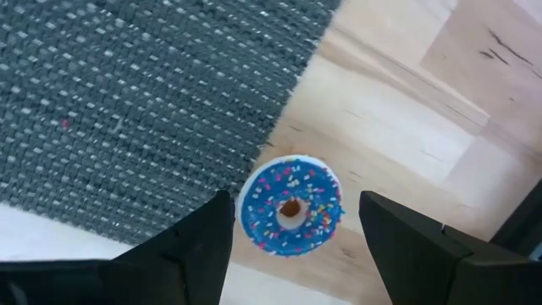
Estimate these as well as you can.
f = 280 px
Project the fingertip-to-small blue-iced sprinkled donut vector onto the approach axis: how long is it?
0.5 inches

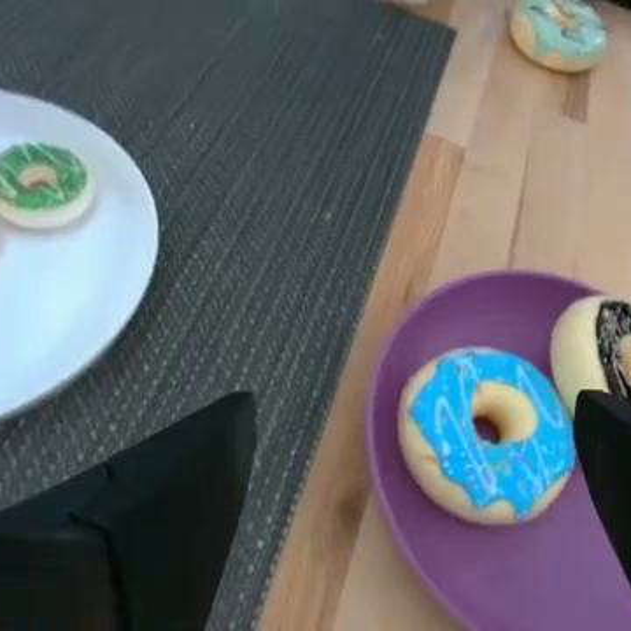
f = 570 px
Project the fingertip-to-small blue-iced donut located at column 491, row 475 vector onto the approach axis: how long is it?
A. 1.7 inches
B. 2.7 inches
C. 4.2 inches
C.

